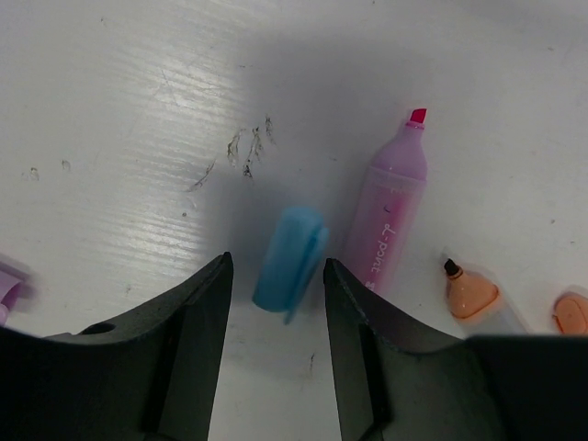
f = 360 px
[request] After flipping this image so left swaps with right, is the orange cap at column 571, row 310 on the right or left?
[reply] left
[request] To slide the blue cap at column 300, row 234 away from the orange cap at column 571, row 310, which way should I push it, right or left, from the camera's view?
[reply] left
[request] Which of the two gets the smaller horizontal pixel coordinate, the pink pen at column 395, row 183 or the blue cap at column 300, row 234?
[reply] the blue cap
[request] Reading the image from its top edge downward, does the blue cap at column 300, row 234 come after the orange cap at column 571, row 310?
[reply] no
